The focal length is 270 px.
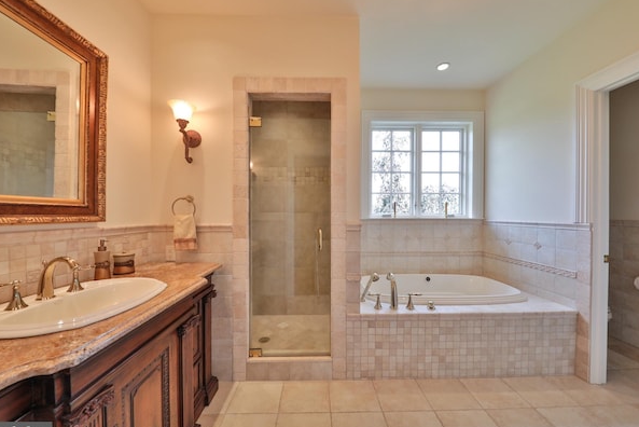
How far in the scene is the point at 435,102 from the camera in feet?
10.2

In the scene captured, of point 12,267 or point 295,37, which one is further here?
point 295,37

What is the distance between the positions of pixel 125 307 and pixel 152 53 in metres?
1.90

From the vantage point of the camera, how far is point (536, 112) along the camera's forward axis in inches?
95.5

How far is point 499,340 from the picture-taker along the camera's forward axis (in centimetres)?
198

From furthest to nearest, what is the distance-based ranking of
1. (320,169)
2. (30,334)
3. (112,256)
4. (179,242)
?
1. (320,169)
2. (179,242)
3. (112,256)
4. (30,334)

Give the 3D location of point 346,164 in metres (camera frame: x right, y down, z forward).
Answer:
(0.20, -0.36, 1.99)

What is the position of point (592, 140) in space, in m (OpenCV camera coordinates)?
(1.96, -0.52, 1.91)

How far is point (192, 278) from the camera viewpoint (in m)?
1.45

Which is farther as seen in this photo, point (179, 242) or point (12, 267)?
point (179, 242)

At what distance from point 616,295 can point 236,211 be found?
11.8 feet

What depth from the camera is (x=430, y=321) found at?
6.45ft

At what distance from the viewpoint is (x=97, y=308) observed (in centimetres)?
122

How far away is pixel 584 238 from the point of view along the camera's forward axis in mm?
1949

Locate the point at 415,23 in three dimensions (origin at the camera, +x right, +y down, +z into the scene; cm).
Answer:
(73, -144, 204)

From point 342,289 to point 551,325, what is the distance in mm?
1598

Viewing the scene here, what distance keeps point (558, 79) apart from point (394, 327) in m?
2.41

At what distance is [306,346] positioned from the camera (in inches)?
82.8

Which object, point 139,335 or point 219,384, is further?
point 219,384

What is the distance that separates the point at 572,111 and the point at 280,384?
3.04m

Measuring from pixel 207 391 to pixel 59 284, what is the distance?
107 centimetres

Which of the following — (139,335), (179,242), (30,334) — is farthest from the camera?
(179,242)

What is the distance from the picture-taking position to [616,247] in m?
2.51
